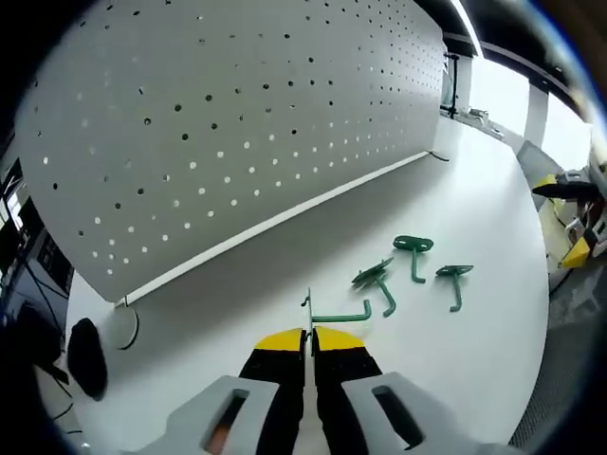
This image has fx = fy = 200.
For my depth test, please say which of the spot at pixel column 420, row 195 and the white perforated mounting plate seen at column 237, row 123 is the farther object.

The spot at pixel column 420, row 195

For my depth test, please say which of the spot at pixel column 271, row 279 and the green hook seen at column 339, row 316 is the farther object.

The spot at pixel column 271, row 279

For my depth test, please say which of the spot at pixel column 199, row 218 and the spot at pixel column 227, row 346 is the farther object.

The spot at pixel column 199, row 218

